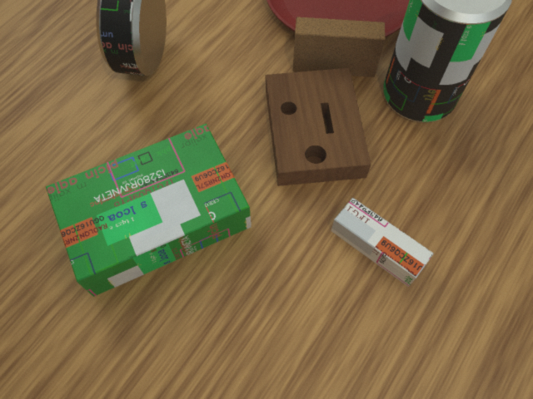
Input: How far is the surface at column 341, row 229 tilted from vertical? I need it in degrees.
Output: 1°
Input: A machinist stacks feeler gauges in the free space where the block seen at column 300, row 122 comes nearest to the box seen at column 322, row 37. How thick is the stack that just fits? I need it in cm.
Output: 0.9 cm
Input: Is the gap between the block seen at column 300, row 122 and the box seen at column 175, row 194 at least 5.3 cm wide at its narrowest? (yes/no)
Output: no
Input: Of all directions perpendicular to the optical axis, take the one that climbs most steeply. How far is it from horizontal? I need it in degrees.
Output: 26°
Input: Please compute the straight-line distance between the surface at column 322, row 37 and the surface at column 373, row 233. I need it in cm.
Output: 17.2 cm
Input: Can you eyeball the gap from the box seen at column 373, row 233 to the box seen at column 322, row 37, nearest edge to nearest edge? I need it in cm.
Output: 13.6 cm
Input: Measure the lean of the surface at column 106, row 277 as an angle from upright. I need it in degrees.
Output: 0°
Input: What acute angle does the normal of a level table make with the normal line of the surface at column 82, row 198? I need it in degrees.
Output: 0°
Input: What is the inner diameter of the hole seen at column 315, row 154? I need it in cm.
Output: 1.7 cm
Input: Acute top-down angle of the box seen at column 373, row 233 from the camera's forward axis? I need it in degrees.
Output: 50°
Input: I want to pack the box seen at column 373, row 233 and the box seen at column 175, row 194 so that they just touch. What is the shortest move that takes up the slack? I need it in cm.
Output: 6.2 cm
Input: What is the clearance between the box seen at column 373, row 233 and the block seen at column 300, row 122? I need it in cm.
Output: 2.7 cm
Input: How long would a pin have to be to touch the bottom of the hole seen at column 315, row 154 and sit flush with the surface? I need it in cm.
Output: 1.7 cm
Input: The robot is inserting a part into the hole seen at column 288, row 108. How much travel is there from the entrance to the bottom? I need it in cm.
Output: 1.5 cm
